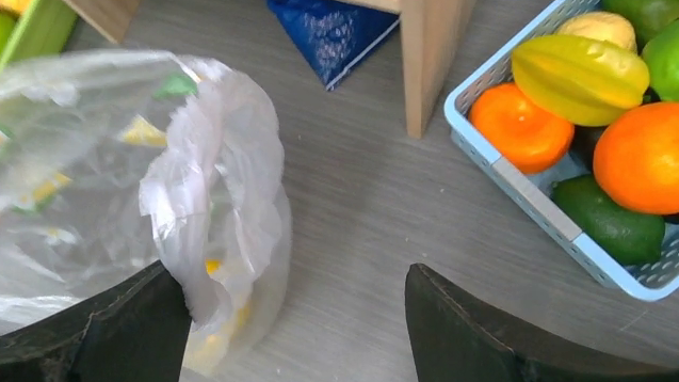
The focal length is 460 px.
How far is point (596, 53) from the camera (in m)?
0.331
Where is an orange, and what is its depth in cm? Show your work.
Location: (664, 153)
Opposite edges: (660, 213), (667, 102)
Size in pixels = √((667 - 660)² + (213 - 102)²) = 111 px
Physical size ≈ 7.4 cm
Depth = focal length × physical size / size in pixels = 460 × 7.4 / 111 = 30.7 cm
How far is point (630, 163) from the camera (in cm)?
30.4
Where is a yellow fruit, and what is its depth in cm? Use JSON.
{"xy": [608, 27], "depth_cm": 36.4}
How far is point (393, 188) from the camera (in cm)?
45.4
